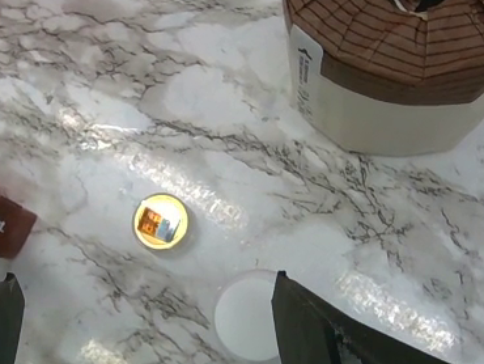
If we only count the gripper's forward direction, how far is the paper-covered roll from the fingertips (mm)? Reply in plain English.

143 millimetres or so.

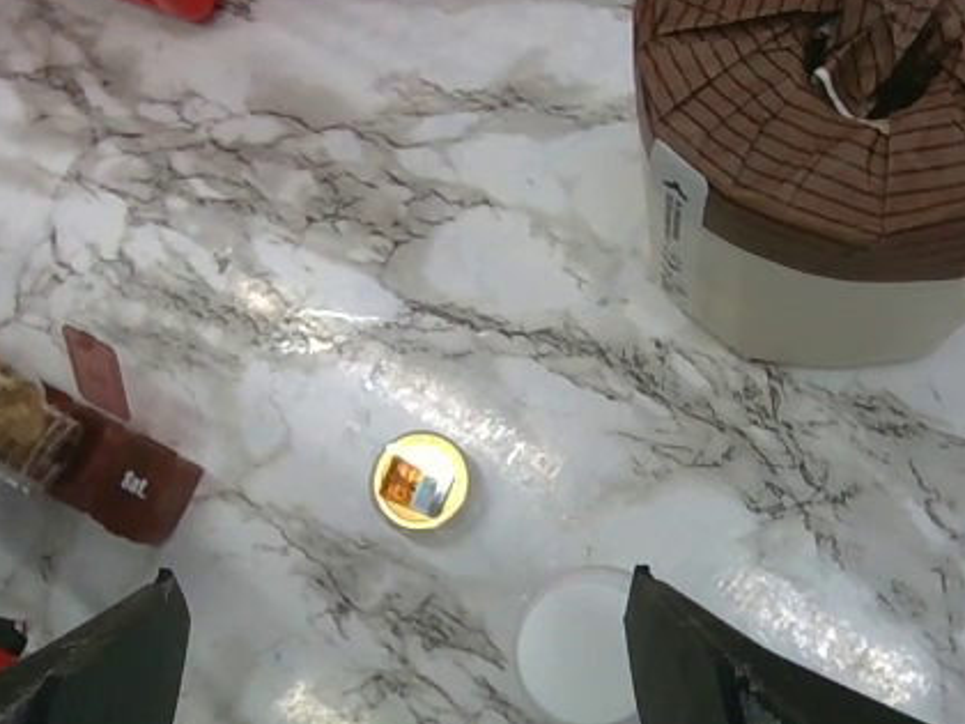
If we only count the gripper's forward direction, how far is the paper-covered roll from the fingertips (mm)? Reply in plain English.

143 millimetres or so.

